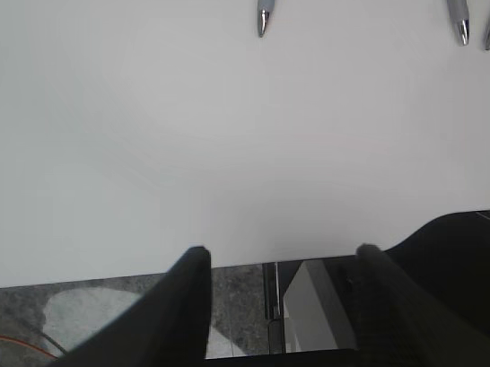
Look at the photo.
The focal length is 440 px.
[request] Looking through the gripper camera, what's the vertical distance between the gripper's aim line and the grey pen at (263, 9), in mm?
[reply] Up by 62 mm
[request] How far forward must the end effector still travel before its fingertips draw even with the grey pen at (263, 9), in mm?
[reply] 213 mm
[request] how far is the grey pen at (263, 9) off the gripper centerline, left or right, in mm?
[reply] Left by 12 mm
